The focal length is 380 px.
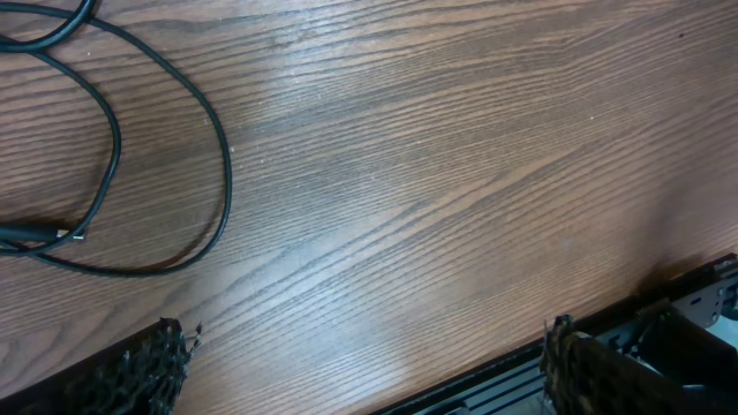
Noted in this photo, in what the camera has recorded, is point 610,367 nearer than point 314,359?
Yes

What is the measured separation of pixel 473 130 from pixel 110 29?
23.6 cm

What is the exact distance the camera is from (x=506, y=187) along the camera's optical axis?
0.315m

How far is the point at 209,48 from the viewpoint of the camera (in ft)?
0.703

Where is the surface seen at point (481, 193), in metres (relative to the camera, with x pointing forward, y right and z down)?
(0.309, 0.091, -0.013)

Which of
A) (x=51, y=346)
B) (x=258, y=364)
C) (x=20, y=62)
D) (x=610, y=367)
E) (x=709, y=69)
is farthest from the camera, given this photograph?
(x=709, y=69)

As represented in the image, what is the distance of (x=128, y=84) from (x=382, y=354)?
285 mm

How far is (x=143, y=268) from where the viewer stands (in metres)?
0.250

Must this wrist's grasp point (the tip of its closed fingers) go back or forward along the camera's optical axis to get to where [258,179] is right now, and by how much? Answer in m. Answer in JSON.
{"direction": "forward", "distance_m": 0.156}

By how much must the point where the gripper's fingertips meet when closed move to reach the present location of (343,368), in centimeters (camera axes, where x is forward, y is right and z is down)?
(24.1, -2.4, 11.0)

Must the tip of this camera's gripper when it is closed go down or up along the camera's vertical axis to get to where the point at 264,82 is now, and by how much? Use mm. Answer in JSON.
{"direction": "up", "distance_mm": 111}

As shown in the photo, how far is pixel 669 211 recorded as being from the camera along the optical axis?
0.387 meters

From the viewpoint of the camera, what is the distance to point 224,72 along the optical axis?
0.221m

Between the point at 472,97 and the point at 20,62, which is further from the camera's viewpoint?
the point at 472,97

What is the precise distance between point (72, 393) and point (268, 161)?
19.8 cm

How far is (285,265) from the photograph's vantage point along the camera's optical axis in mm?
281

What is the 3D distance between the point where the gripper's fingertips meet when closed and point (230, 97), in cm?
18.6

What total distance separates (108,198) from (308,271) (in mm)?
139

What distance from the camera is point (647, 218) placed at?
382 mm

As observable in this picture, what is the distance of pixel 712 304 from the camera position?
17.01 inches

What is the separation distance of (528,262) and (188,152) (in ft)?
0.994

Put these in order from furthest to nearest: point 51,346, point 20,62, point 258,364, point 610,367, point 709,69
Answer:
1. point 709,69
2. point 258,364
3. point 51,346
4. point 20,62
5. point 610,367

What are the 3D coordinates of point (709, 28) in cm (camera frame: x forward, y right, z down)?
(31.5, 28.8, -15.3)

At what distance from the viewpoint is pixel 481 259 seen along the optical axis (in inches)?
13.23

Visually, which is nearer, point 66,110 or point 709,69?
point 66,110

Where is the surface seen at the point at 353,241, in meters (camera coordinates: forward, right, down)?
(0.290, -0.013, 0.026)

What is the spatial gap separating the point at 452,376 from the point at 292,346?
176 mm
